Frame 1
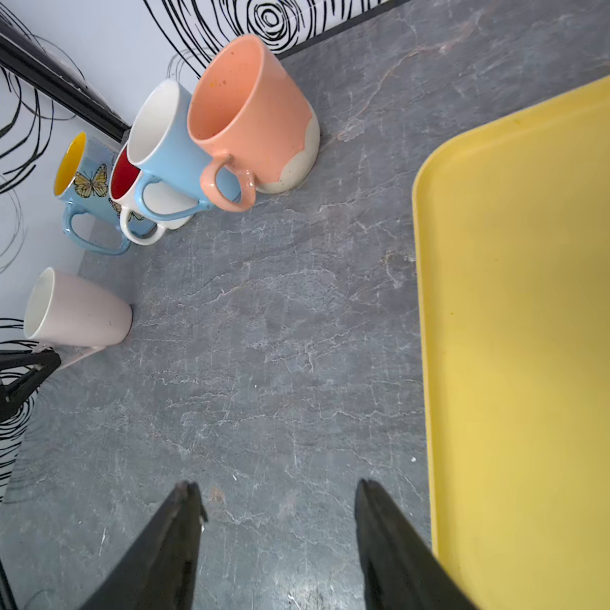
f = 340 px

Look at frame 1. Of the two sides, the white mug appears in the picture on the left.
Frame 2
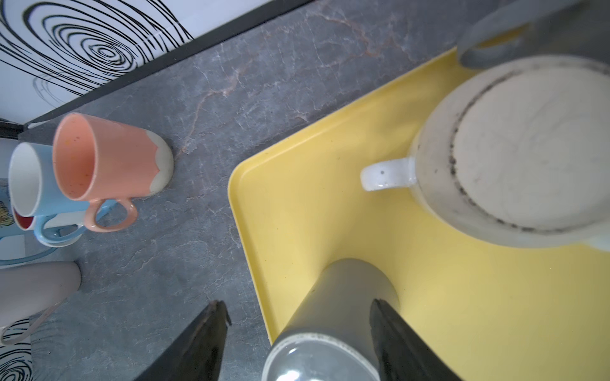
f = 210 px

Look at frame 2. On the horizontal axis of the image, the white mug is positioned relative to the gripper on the right.
